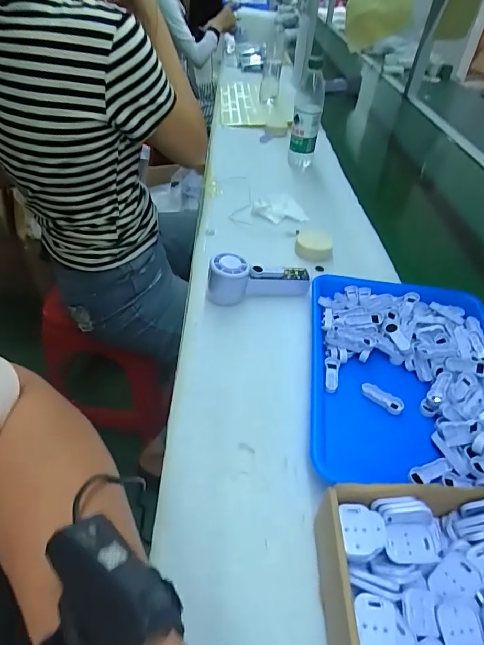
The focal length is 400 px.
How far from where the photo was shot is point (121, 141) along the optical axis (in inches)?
26.57

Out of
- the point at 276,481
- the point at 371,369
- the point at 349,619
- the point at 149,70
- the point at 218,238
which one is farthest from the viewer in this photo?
the point at 218,238

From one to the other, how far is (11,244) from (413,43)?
2.070 meters

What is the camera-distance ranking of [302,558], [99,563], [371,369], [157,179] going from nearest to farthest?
[99,563] < [302,558] < [371,369] < [157,179]

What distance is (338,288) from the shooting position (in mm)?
614

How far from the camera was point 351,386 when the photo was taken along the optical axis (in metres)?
0.493

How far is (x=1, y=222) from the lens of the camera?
53.27 inches

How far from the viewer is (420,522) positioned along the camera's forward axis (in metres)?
0.339

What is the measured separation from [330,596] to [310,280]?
0.405 meters

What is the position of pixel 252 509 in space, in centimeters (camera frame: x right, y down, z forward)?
(1.0, 17.8, 37.8)

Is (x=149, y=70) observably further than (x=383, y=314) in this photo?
Yes

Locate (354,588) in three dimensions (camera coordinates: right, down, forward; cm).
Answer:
(8.7, 20.4, 30.5)

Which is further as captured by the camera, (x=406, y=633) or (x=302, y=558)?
(x=302, y=558)

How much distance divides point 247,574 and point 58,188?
639 millimetres

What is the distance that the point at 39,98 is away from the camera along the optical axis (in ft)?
1.896

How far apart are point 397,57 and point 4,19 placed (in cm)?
218.7

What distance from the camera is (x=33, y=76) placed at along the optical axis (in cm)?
56.9

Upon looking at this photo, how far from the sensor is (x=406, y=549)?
12.99 inches

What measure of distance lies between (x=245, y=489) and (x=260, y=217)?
1.787 feet

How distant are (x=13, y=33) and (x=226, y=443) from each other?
2.053ft

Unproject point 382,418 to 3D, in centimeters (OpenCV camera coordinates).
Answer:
(16.5, 11.2, 46.6)

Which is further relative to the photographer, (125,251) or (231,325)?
(125,251)

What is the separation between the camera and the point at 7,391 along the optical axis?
0.934ft
